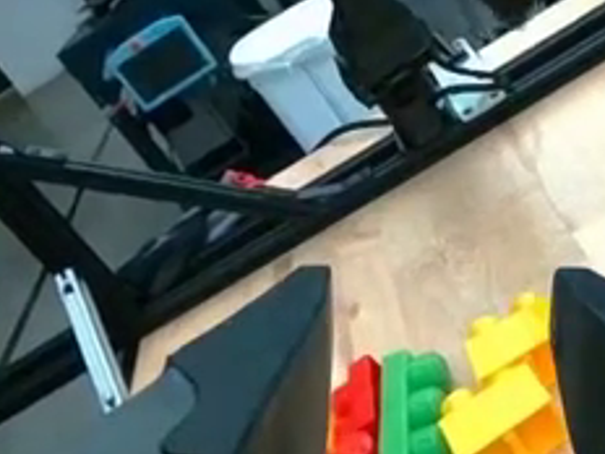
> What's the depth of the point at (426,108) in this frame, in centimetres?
approx. 80.2 cm
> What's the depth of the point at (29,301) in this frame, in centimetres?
approx. 363.4 cm
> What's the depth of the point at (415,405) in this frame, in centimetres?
approx. 52.7 cm
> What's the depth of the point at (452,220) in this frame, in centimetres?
approx. 72.6 cm
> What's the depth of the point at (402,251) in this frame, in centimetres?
approx. 73.8 cm
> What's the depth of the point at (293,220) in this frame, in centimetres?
approx. 85.8 cm
